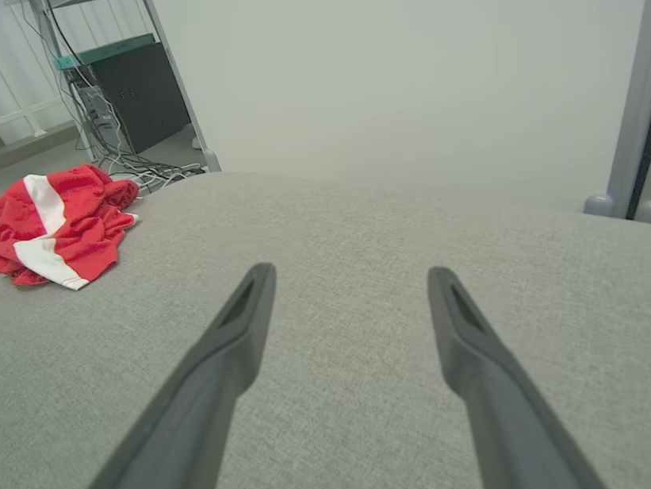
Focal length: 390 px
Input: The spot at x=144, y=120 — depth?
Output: 85.3 inches
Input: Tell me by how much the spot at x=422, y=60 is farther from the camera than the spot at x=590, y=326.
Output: 16.2 inches
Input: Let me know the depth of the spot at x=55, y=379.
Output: 11.8 inches
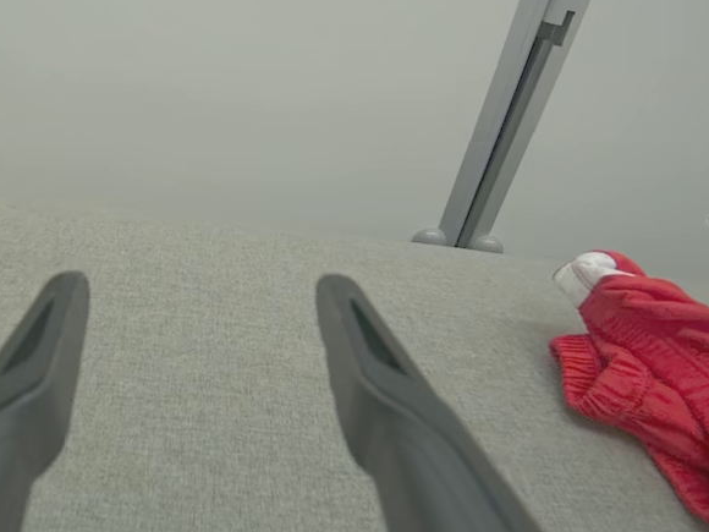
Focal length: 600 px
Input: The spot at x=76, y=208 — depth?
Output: 15.2 inches
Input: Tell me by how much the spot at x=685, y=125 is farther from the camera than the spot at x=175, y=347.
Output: 18.7 inches
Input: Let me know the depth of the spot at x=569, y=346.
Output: 12.5 inches
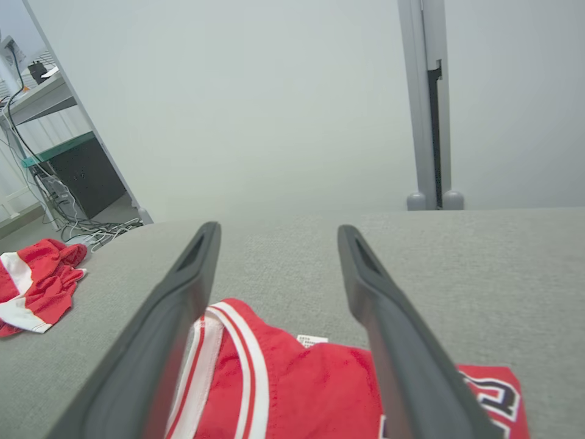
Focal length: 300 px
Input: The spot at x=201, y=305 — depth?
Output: 3.3 inches
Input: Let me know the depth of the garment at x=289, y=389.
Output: 7.1 inches
